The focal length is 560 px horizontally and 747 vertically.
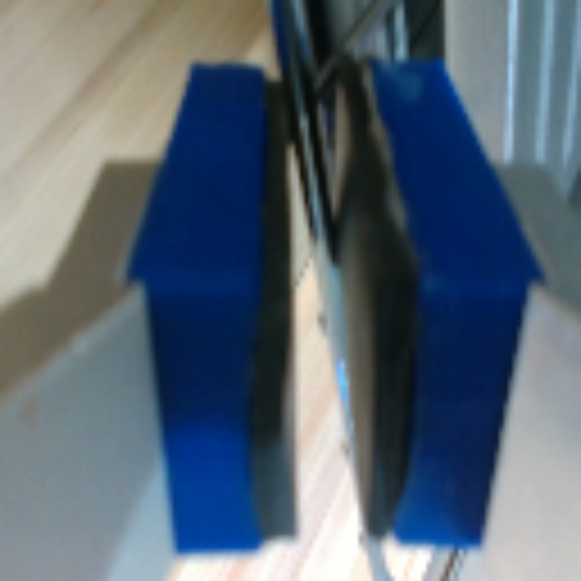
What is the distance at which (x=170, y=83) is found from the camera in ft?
0.556

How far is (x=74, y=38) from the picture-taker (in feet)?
0.474

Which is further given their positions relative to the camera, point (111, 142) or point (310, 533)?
point (310, 533)

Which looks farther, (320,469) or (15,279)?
(320,469)

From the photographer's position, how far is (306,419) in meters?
0.292

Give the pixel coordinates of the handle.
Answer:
(320, 79)

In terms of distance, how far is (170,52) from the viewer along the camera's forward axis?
167 mm

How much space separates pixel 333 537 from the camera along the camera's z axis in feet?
1.172

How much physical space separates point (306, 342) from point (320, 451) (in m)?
0.063

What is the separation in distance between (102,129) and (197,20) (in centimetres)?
4.0

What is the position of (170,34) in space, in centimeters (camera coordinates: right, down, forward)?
(-3.6, -5.6, 16.6)

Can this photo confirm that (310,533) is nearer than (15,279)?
No

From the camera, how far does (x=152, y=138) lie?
0.169m

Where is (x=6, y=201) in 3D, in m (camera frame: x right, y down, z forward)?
(-0.072, -0.017, 0.144)

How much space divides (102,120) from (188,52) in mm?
33

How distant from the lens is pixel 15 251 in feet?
0.490

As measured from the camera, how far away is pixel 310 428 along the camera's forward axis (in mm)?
299
